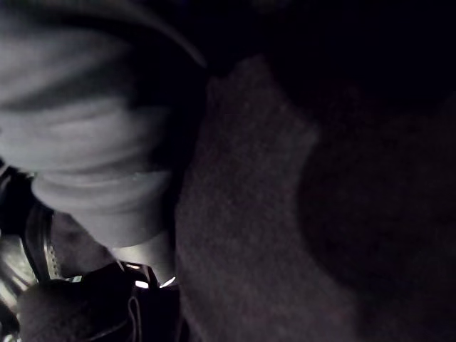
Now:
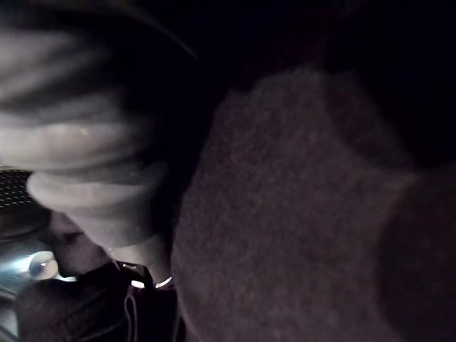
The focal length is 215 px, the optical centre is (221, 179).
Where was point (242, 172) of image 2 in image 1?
moved
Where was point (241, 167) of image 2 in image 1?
moved
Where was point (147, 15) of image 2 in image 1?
on the gripper
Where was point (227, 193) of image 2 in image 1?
moved
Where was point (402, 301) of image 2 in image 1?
on the gripper
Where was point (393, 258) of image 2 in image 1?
on the gripper
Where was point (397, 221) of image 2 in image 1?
on the gripper
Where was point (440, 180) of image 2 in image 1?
on the gripper
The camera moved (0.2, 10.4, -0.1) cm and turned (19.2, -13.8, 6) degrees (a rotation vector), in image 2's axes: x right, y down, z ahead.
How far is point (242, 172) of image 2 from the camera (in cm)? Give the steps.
Same point in image 1: it moved, so can't triangulate
Depth by eye ≈ 6.2 cm
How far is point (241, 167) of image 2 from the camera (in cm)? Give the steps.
Same point in image 1: it moved, so can't triangulate
Depth by eye ≈ 6.2 cm
